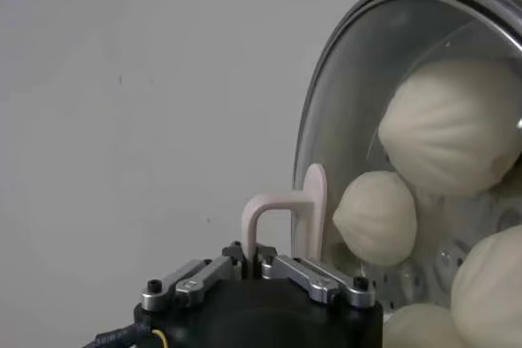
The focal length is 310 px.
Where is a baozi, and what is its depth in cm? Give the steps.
Location: (374, 214)
Opposite edges: (355, 180), (402, 259)
Size in the image = √((402 − 355)² + (259 − 180)²) = 92 px
Physical size ≈ 7.2 cm
Depth = focal length × physical size ÷ size in the image = 310 × 7.2 ÷ 92 = 24.3 cm
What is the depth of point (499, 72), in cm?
15.7
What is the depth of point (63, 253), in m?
0.539
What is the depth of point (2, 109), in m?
0.499
